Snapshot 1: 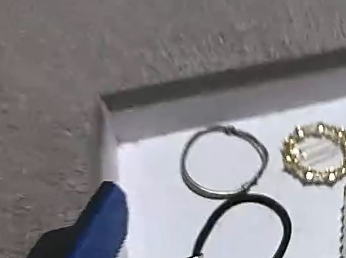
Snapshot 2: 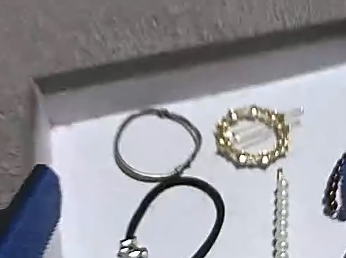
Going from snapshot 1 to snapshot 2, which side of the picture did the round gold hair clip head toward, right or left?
left
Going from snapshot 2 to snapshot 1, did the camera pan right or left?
left
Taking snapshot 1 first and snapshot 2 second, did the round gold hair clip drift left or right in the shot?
left
